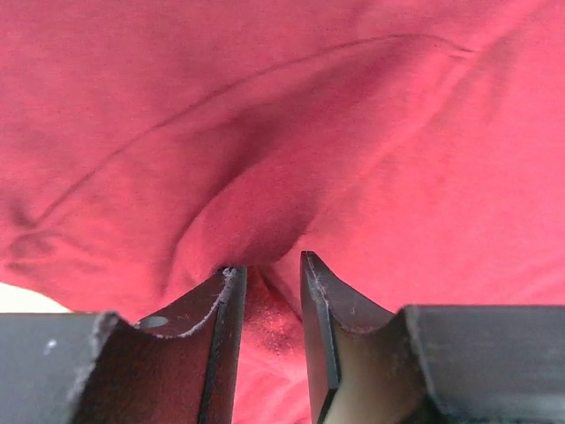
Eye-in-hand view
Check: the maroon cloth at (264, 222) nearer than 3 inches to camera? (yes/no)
no
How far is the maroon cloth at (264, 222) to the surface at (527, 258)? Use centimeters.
The distance is about 12.5 centimeters.
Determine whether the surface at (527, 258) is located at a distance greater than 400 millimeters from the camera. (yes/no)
no
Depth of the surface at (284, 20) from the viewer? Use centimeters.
It's 11.6 centimeters away.
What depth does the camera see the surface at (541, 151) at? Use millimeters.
135 millimeters, roughly.
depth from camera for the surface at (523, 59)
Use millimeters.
It's 118 millimeters away.
